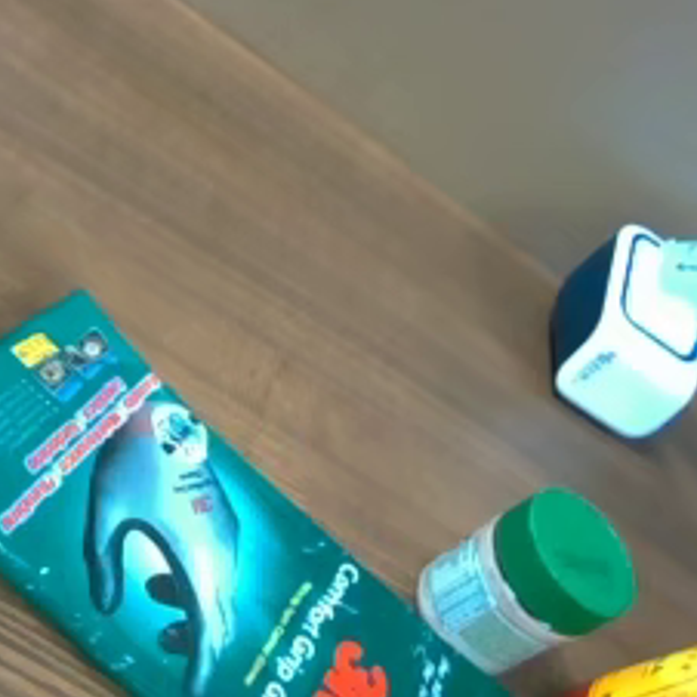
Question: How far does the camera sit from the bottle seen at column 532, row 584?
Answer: 44.4 cm

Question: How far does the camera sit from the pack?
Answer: 41.3 cm

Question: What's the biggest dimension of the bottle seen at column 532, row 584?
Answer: 9.5 cm

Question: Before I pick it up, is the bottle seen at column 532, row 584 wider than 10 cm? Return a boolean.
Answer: false

